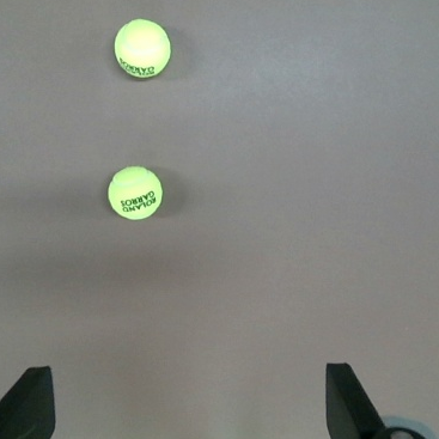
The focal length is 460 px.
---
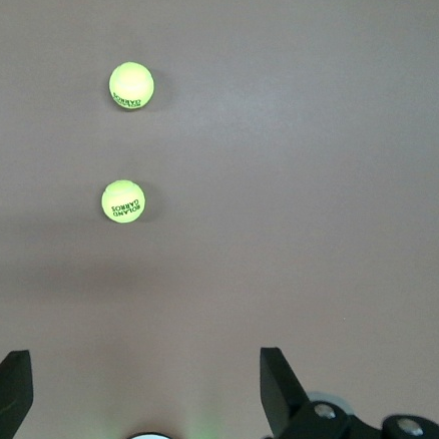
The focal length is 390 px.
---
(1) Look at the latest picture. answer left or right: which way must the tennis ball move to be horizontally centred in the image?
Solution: Right.
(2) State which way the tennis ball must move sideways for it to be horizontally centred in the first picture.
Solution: Right.
